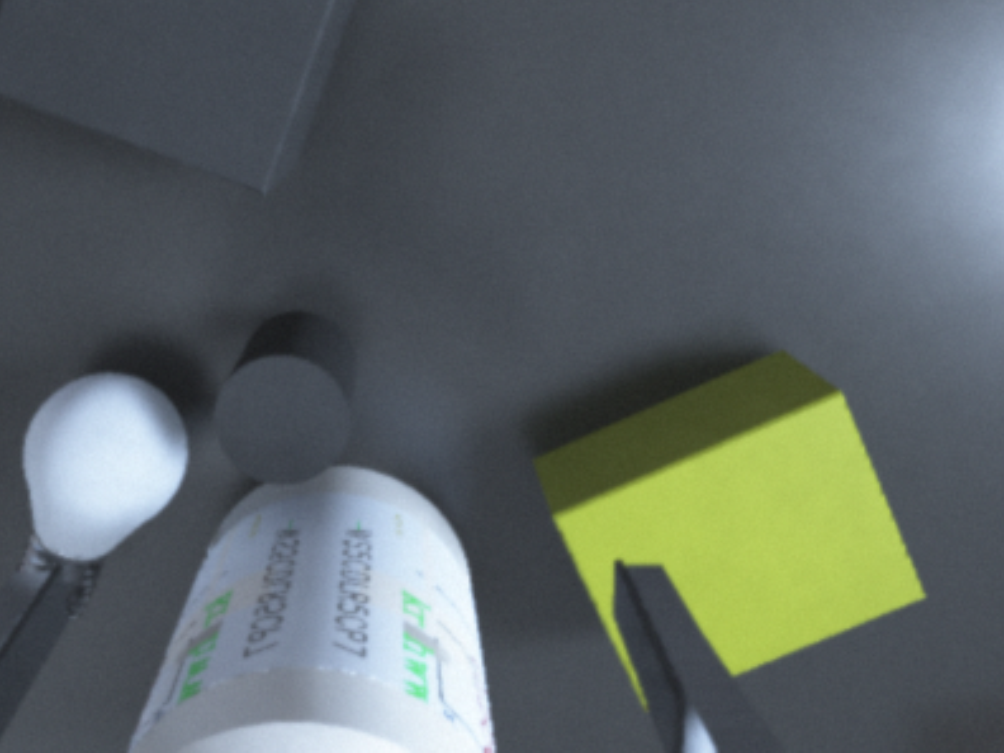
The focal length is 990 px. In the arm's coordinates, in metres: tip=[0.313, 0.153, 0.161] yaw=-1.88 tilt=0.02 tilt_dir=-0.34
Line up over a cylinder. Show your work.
Cylinder: at (287, 399)
Spot straight below the gripper: (358, 417)
Offset right in the picture ~ -0.011 m
Offset up in the picture ~ 0.016 m
Picture right, in the arm's axes = (cos(yaw), sin(yaw)) = (cos(-1.88), sin(-1.88)) = (-0.304, -0.953)
Picture up, in the arm's axes = (-sin(yaw), cos(yaw)) = (0.953, -0.304)
Move = offset right * picture right + offset up * picture up = -0.011 * (-0.304, -0.953) + 0.016 * (0.953, -0.304) = (0.019, 0.006) m
New position = tip + move = (0.313, 0.153) + (0.019, 0.006) = (0.332, 0.159) m
Distance to move = sqrt(0.019**2 + 0.006**2) = 0.01992 m
Already lined up (within 0.02 m)? 0.01992 < 0.02, so yes
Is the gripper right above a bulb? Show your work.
Bulb: at (97, 475)
Spot straight below the gripper: (358, 417)
Offset right in the picture ~ -0.049 m
Offset up in the picture ~ 0.000 m
Picture right, in the arm's axes = (cos(yaw), sin(yaw)) = (cos(-1.88), sin(-1.88)) = (-0.304, -0.953)
Picture up, in the arm's axes = (-sin(yaw), cos(yaw)) = (0.953, -0.304)
Move = offset right * picture right + offset up * picture up = -0.049 * (-0.304, -0.953) + 0.000 * (0.953, -0.304) = (0.015, 0.047) m
New position = tip + move = (0.313, 0.153) + (0.015, 0.047) = (0.328, 0.200) m
Distance to move = sqrt(0.015**2 + 0.047**2) = 0.049 m
Lined up (within 0.02 m)? 0.049 >= 0.02, so no
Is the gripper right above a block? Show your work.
Block: at (736, 513)
Spot straight below the gripper: (358, 417)
Offset right in the picture ~ 0.076 m
Offset up in the picture ~ -0.010 m
Picture right, in the arm's axes = (cos(yaw), sin(yaw)) = (cos(-1.88), sin(-1.88)) = (-0.304, -0.953)
Picture up, in the arm's axes = (-sin(yaw), cos(yaw)) = (0.953, -0.304)
Move = offset right * picture right + offset up * picture up = 0.076 * (-0.304, -0.953) + (-0.010) * (0.953, -0.304) = (-0.033, -0.069) m
New position = tip + move = (0.313, 0.153) + (-0.033, -0.069) = (0.280, 0.084) m
Distance to move = sqrt((-0.033)**2 + (-0.069)**2) = 0.076 m
Lined up (within 0.02 m)? 0.076 >= 0.02, so no
